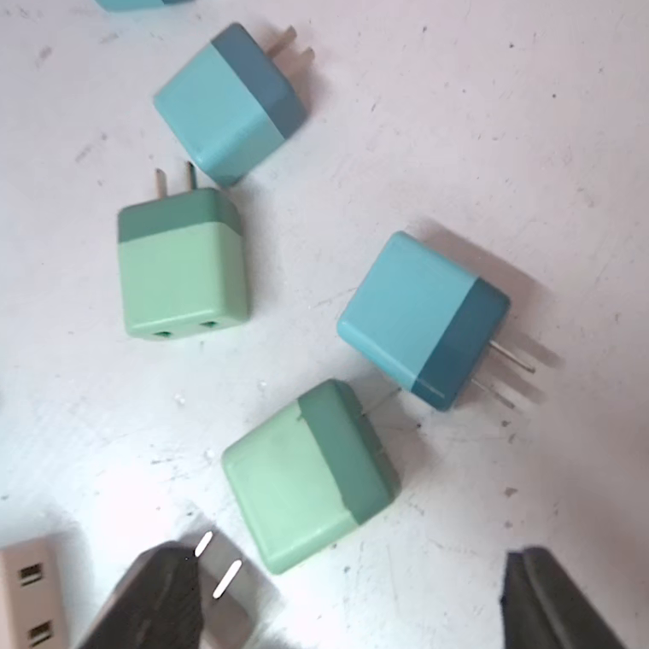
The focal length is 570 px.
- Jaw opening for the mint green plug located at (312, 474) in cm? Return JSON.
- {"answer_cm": 4.7}
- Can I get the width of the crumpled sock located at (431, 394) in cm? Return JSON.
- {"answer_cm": null}
